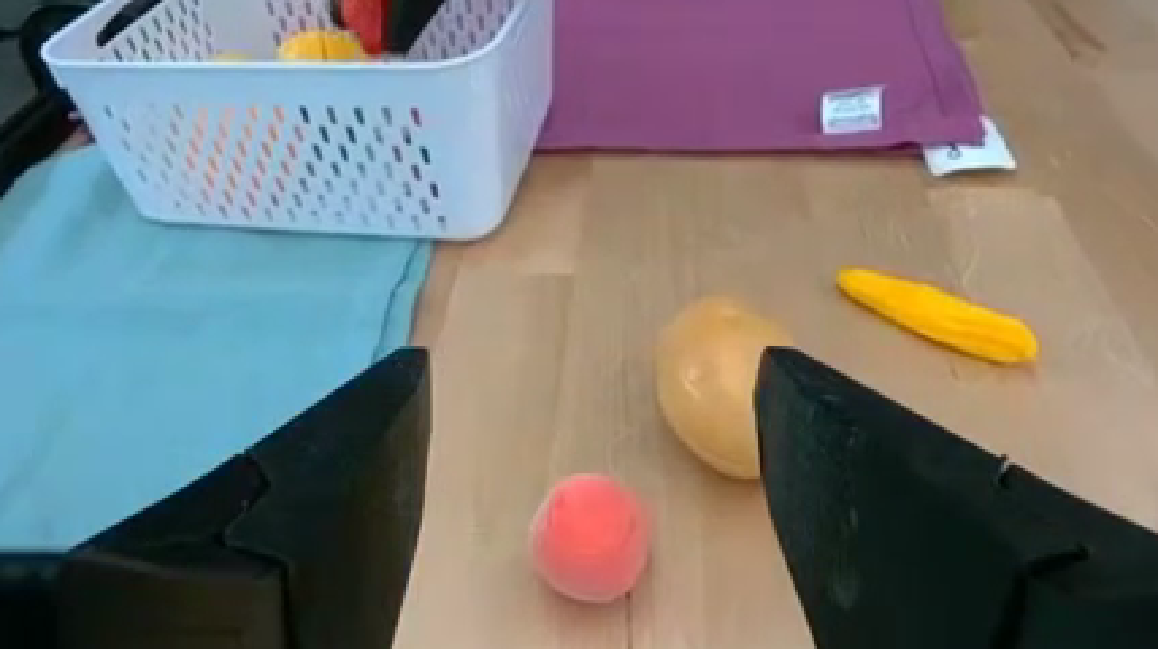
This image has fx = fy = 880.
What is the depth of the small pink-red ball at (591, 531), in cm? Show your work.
Real size ≈ 3.1 cm
Endpoints: (591, 474), (591, 604)
Apparent size = 604 - 474 = 130 px
Distance from the camera = focal length * real size / apparent size = 880 * 3.1 / 130 = 21.0 cm
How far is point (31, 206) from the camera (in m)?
0.41
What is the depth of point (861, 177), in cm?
36.5
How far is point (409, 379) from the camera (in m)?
0.09
